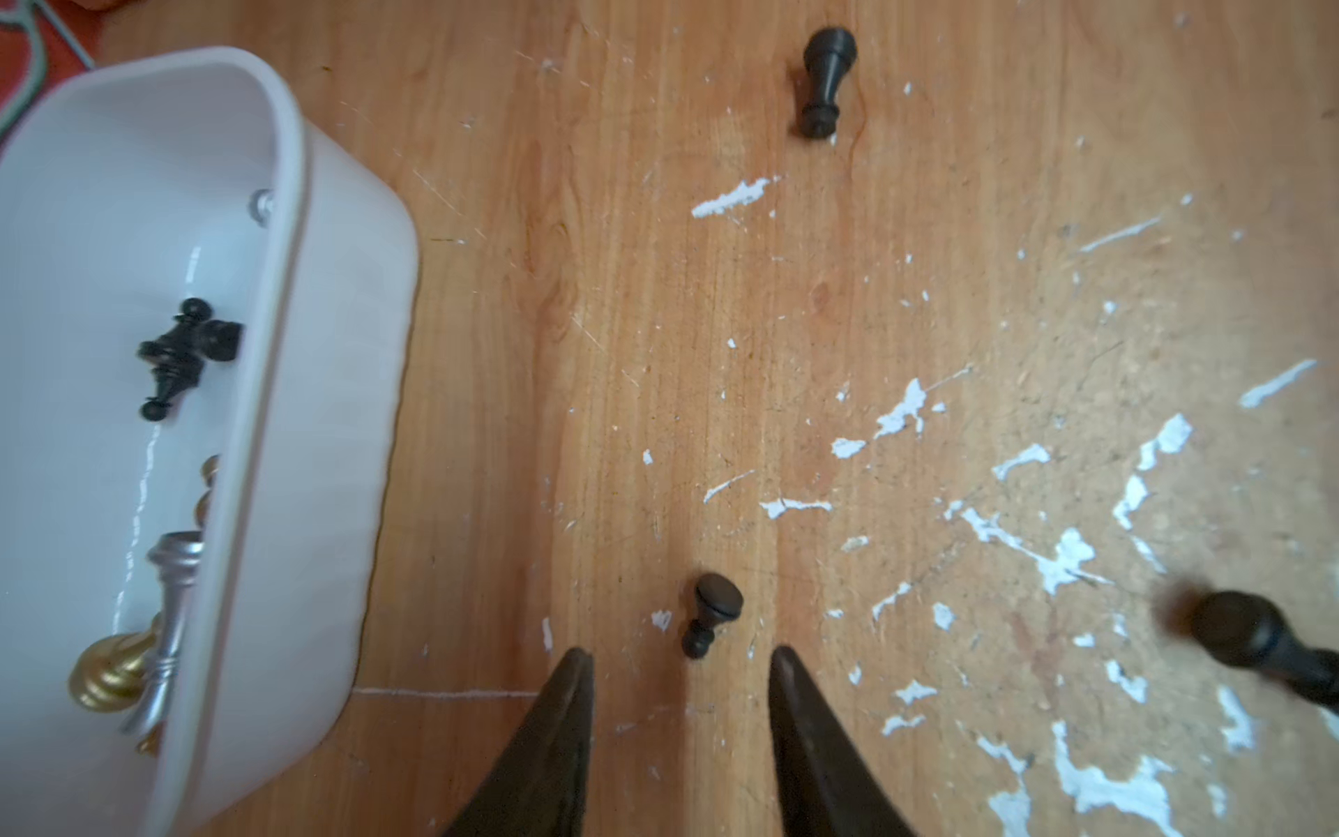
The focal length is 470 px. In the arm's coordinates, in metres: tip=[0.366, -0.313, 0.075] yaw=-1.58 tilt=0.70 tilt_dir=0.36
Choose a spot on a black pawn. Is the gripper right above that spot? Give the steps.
Black pawn: at (718, 597)
Spot straight below the gripper: (721, 615)
Offset right in the picture ≈ -0.001 m
Offset up in the picture ≈ 0.004 m
Picture right, in the arm's axes = (cos(yaw), sin(yaw)) = (cos(-1.58), sin(-1.58)) = (-0.009, -1.000)
Picture up, in the arm's axes = (-sin(yaw), cos(yaw)) = (1.000, -0.009)
Move = offset right * picture right + offset up * picture up = -0.001 * (-0.009, -1.000) + 0.004 * (1.000, -0.009) = (0.004, 0.001) m
Goal = tip + move = (0.366, -0.313) + (0.004, 0.001) = (0.370, -0.312) m
Length of the move = sqrt(0.004^2 + 0.001^2) = 0.004 m
Lined up (within 0.02 m)? 0.004 < 0.02, so yes
